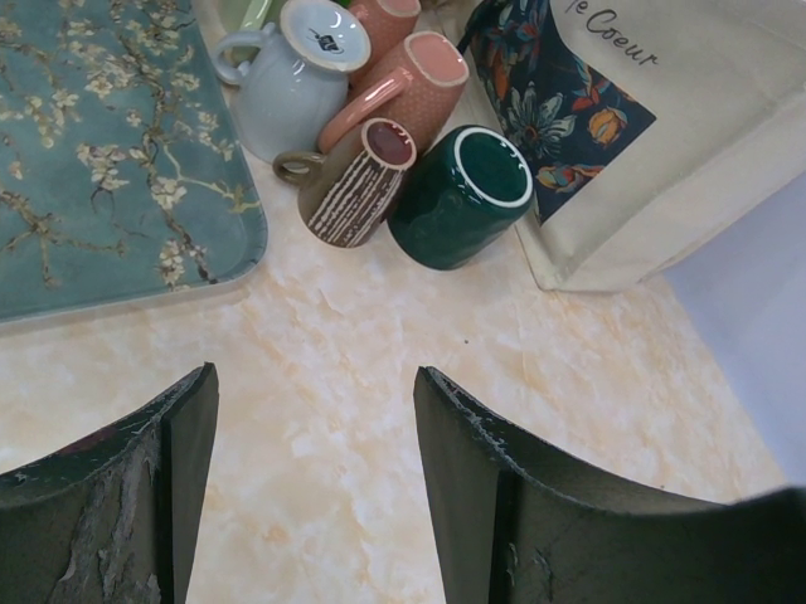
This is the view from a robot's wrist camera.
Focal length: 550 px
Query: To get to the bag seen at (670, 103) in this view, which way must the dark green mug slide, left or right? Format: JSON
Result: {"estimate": "right"}
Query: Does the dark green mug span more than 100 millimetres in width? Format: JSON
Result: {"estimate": false}
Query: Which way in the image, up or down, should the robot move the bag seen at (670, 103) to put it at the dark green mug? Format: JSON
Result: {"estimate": "down"}
